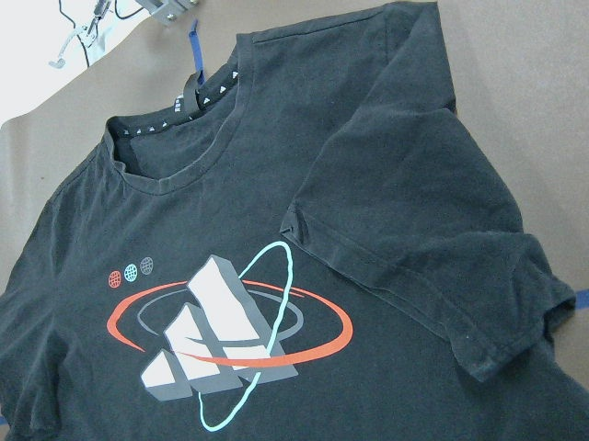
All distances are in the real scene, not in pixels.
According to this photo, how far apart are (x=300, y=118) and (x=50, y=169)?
0.370 meters

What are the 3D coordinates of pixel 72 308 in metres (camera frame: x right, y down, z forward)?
(-0.245, 0.098, 0.465)

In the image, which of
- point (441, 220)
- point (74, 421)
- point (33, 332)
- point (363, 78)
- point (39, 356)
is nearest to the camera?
point (441, 220)

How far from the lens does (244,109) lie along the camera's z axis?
390mm

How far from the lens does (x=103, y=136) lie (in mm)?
479

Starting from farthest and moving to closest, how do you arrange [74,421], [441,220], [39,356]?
[39,356] > [74,421] > [441,220]

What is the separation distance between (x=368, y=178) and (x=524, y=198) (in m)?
0.101

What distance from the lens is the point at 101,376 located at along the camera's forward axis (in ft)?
1.383

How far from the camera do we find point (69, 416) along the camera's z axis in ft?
1.420

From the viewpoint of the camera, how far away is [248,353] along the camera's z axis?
34.2 cm

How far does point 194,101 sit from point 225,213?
0.396ft

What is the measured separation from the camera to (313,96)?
0.354m

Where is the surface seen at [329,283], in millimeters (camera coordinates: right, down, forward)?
(25, 48, 318)

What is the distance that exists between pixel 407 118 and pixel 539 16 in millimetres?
108

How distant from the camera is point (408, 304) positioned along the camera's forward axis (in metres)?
0.282

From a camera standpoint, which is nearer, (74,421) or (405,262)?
(405,262)

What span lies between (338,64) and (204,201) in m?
0.169

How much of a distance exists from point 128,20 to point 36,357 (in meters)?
0.537

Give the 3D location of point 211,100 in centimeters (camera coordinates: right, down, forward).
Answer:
(-8.3, -11.6, 41.6)

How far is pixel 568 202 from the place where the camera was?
25.0 centimetres

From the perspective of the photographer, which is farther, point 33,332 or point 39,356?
point 33,332

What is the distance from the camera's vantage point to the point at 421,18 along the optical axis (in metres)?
0.311

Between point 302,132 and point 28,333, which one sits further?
point 28,333
